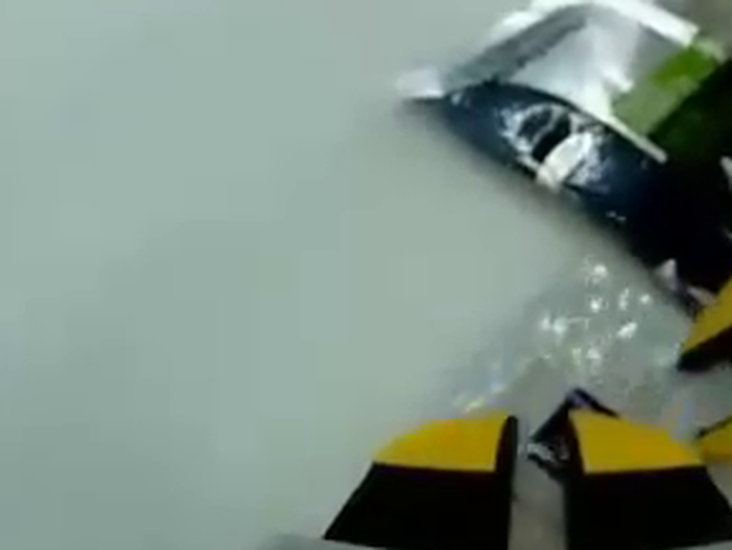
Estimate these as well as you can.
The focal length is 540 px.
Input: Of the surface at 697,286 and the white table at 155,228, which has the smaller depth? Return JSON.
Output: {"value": "surface at 697,286"}
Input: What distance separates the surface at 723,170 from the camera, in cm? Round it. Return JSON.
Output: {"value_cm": 14}
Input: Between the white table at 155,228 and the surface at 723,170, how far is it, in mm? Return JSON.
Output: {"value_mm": 195}
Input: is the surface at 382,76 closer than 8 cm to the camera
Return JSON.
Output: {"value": false}
